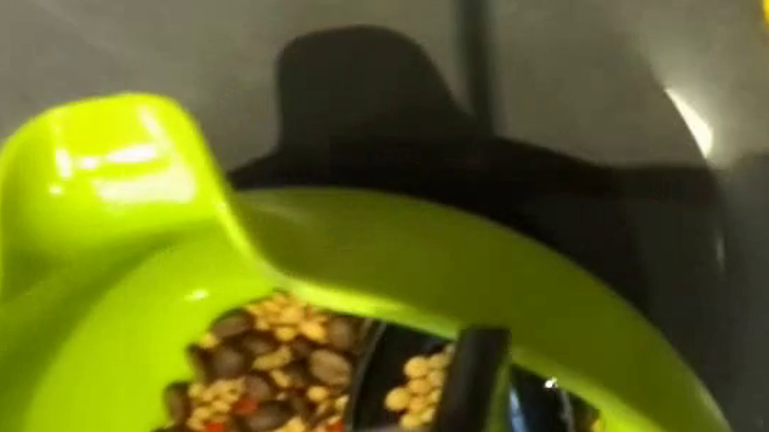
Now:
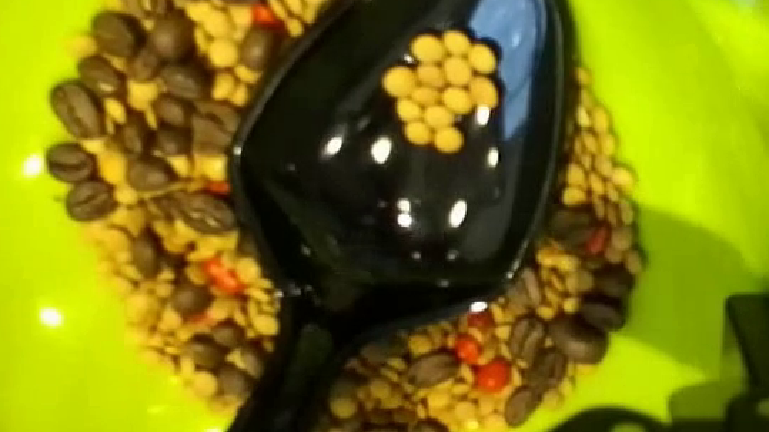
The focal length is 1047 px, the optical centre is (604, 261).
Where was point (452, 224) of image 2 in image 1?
out of view
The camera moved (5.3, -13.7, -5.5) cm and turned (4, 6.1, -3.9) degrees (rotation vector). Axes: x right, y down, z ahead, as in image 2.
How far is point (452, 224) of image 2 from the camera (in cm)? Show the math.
In image 1: out of view, so can't triangulate
Depth ≈ 20.3 cm
